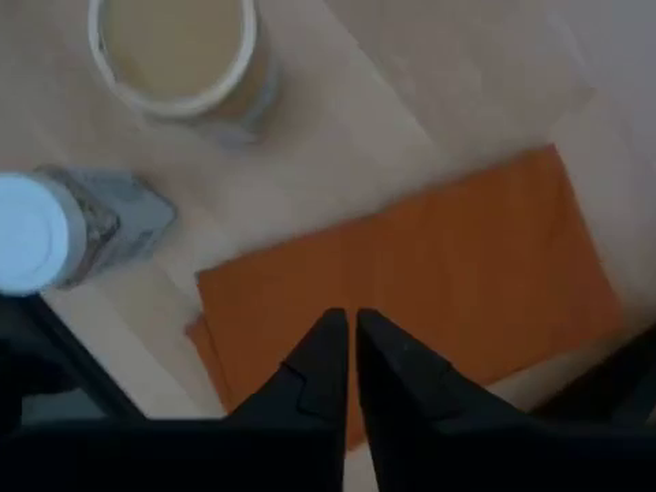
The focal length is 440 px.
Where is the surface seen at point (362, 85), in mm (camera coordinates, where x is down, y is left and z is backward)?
(-91, -20, -251)

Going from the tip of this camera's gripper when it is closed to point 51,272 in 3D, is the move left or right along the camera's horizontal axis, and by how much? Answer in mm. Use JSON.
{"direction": "left", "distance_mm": 108}

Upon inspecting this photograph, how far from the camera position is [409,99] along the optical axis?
0.826 ft

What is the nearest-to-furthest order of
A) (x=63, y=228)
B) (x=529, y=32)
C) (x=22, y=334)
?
(x=63, y=228)
(x=529, y=32)
(x=22, y=334)

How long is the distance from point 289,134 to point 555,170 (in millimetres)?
149

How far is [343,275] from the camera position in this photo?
0.258 metres

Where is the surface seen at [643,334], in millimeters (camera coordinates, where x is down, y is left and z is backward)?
(51, -183, -263)

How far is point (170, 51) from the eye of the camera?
0.476 feet

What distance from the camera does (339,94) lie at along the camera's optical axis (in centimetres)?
25.2

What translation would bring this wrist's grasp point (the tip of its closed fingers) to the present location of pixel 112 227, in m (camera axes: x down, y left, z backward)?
(-0.027, 0.100, -0.079)

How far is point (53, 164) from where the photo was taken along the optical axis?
260 mm

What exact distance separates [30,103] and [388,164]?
21.6 cm

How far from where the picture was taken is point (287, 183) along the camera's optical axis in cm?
25.9

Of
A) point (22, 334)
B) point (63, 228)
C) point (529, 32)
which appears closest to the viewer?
point (63, 228)

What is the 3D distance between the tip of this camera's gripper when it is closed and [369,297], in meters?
0.150

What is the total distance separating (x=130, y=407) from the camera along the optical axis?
0.924 feet

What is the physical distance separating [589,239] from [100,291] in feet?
0.949

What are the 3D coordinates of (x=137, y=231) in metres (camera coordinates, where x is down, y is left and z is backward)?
(-0.007, 0.092, -0.210)

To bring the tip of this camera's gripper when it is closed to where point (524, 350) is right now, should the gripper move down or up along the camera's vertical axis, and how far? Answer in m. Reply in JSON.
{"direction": "down", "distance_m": 0.042}

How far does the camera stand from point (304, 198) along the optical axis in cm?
26.0

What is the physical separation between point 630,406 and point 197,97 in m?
0.266

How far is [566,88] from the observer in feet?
0.819

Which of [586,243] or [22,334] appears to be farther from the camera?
[22,334]

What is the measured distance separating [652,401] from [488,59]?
8.14 inches

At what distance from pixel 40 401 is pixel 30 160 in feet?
0.505

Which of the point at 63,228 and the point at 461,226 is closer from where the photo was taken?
the point at 63,228
